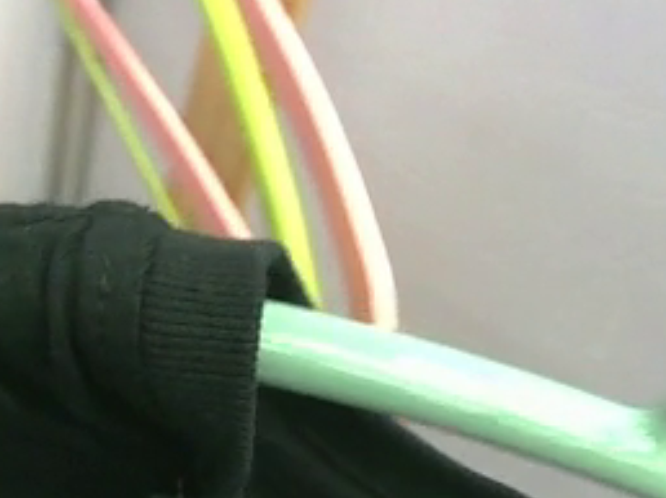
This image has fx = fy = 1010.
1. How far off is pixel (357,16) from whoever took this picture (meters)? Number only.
0.674
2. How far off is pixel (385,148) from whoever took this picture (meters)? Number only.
0.700
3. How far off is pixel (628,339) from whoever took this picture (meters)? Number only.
0.666
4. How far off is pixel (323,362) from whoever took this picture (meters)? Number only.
0.123
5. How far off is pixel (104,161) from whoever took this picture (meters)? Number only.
0.837
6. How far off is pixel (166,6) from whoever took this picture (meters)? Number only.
0.749
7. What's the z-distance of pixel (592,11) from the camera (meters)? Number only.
0.603
